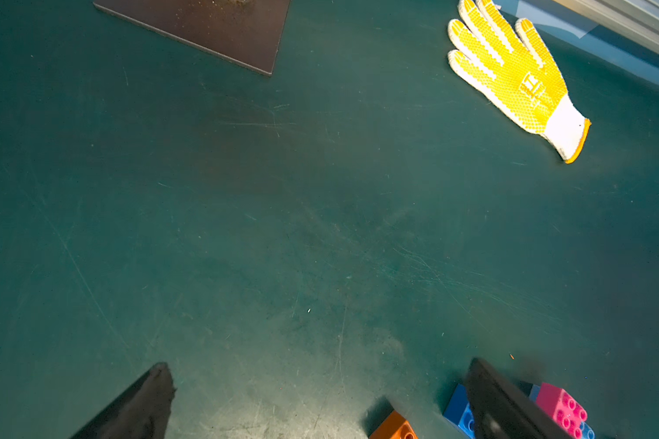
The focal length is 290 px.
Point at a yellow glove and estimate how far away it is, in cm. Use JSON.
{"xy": [515, 72], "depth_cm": 35.9}
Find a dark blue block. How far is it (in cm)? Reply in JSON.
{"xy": [459, 414], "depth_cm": 25.3}
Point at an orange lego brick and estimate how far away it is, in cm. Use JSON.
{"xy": [395, 423], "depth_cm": 23.8}
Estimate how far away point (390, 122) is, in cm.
30.3
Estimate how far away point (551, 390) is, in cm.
27.0
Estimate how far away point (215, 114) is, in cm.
25.0
